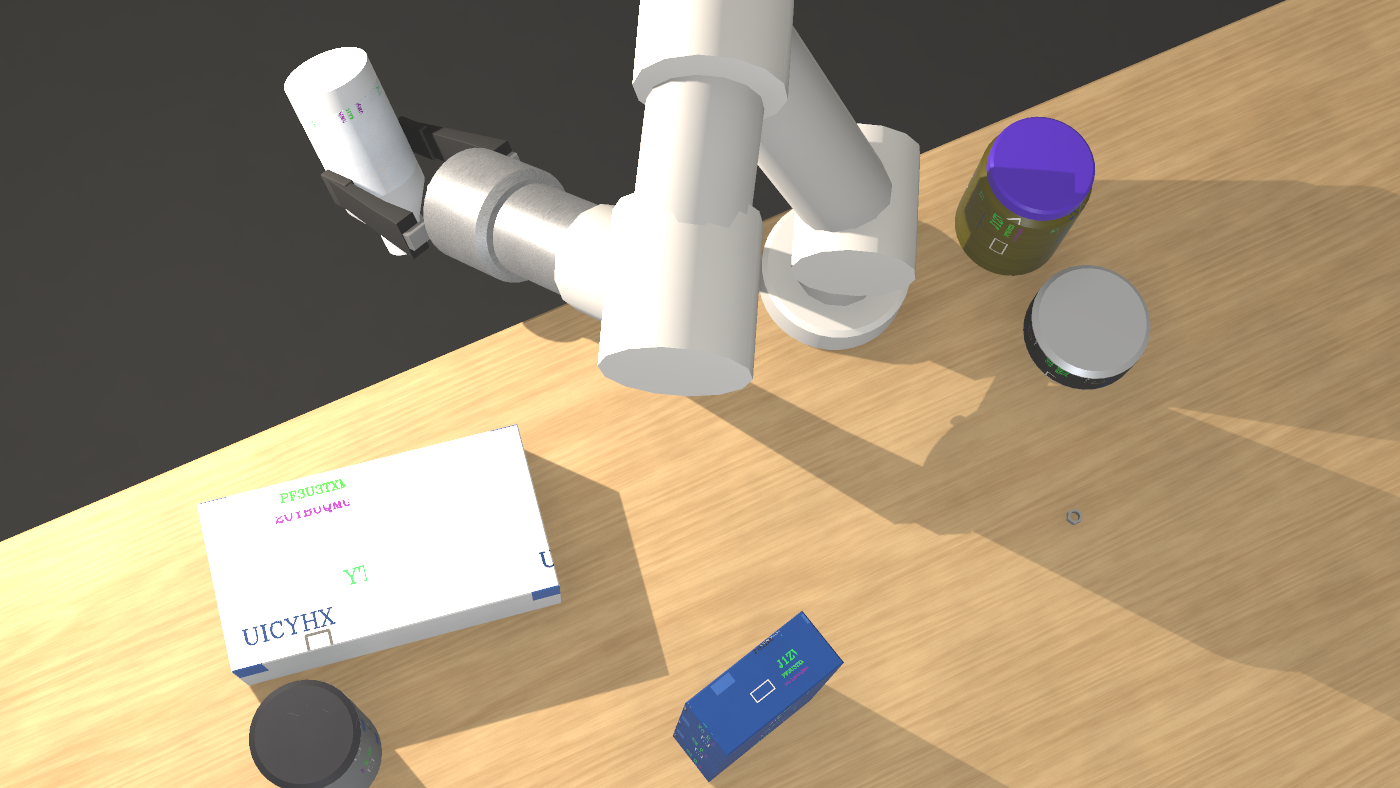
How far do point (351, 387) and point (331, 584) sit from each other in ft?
2.500

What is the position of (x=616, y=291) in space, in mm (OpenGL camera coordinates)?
(-43, 53, -925)

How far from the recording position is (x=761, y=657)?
1.048 meters

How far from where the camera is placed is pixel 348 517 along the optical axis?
1171 millimetres

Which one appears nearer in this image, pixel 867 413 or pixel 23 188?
pixel 867 413

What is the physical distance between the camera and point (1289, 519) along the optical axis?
1.271 metres

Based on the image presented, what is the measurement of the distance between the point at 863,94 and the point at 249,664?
3.706 feet

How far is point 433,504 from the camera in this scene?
46.32 inches

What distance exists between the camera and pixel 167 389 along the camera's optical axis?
1.885 meters

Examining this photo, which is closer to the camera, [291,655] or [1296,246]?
[291,655]

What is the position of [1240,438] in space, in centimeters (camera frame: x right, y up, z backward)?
(38.6, -3.2, -128.7)

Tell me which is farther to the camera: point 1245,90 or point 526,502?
point 1245,90

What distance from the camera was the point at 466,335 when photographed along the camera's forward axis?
6.303ft

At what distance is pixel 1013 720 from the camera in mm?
1218

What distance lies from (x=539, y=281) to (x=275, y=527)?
0.938 ft

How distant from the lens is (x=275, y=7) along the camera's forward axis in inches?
79.59

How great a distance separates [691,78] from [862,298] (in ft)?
1.227
